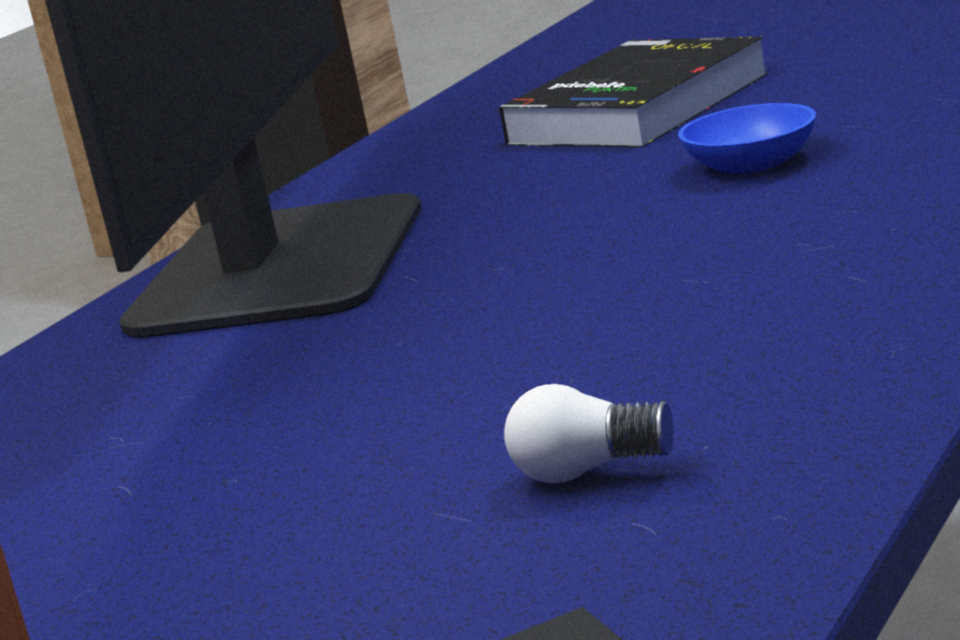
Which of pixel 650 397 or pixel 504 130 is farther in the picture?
pixel 504 130

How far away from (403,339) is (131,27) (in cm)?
23.8

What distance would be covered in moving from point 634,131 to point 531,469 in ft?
1.90

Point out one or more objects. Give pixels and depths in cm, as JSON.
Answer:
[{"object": "monitor", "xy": [196, 124], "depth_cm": 116.9}, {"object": "bowl", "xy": [746, 130], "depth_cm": 136.0}]

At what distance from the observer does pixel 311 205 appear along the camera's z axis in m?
1.41

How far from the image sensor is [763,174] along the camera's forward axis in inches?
51.31

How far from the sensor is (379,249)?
1274mm

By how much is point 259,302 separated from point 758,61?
1.730 ft

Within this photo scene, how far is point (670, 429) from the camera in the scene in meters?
0.89

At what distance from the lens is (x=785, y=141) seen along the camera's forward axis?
128.3cm

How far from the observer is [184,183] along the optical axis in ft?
3.73

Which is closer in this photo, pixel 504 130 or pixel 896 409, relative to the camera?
pixel 896 409

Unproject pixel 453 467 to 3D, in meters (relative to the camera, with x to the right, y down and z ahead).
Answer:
(-0.013, 0.073, 0.948)

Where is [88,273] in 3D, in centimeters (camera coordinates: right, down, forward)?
(-79.8, -9.5, 390.9)

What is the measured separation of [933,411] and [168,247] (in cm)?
267.7

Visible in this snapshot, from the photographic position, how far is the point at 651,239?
4.000 ft

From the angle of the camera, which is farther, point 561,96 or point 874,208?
point 561,96

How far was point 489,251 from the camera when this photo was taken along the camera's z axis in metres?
1.26
